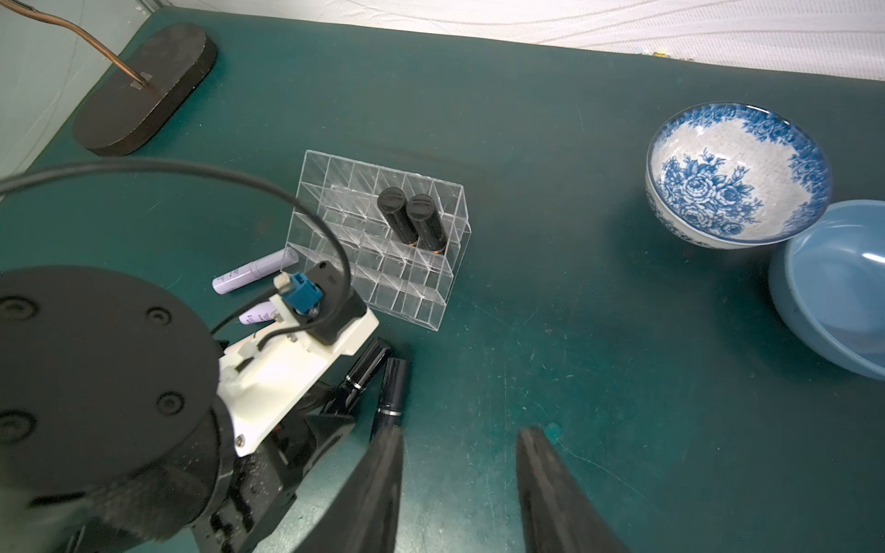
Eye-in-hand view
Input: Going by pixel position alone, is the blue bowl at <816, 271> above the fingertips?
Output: Yes.
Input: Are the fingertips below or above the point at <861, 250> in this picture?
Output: In the picture, the fingertips are below the point at <861, 250>.
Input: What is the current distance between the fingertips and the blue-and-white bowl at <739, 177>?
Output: The gap from the gripper tips to the blue-and-white bowl at <739, 177> is around 12.8 inches.
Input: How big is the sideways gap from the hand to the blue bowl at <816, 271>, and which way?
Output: The lateral move that lines the hand up with the blue bowl at <816, 271> is 11.2 inches right.
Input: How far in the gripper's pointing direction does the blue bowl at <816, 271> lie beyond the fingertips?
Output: Depth-wise, along the approach, the blue bowl at <816, 271> lies in front of the fingers by 6.2 inches.
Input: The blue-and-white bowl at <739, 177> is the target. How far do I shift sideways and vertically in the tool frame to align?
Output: The alignment correction needed for the blue-and-white bowl at <739, 177> in gripper coordinates is 9.6 inches right and 1.4 inches up.
